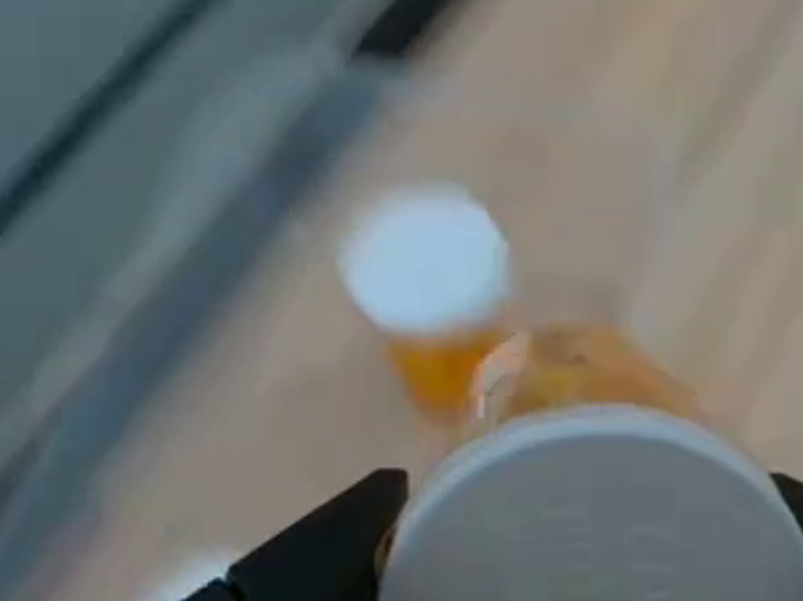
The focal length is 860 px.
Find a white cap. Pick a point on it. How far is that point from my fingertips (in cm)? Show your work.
Where the fingertips would meet: pixel (591, 522), depth ≈ 11.0 cm
White cap: pixel (426, 256), depth ≈ 23.3 cm
Ahead = object depth − fingertip depth = 23.3 − 11.0 = 12.3 cm
Right of the fingertips ≈ -3.3 cm
Down from the fingertips ≈ -5.0 cm
Distance = √(ahead² + right² + down²) = √(12.3² + (-3.3)² + (-5.0)²) = 13.7 cm
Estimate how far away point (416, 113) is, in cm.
34.1
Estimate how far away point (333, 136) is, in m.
0.339
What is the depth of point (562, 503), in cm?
7.8
